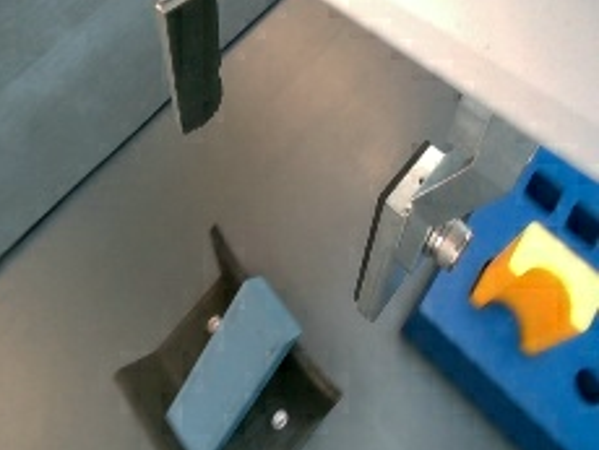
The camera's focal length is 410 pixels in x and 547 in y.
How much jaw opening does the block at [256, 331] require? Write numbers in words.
two inches
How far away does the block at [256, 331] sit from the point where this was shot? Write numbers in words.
ten inches
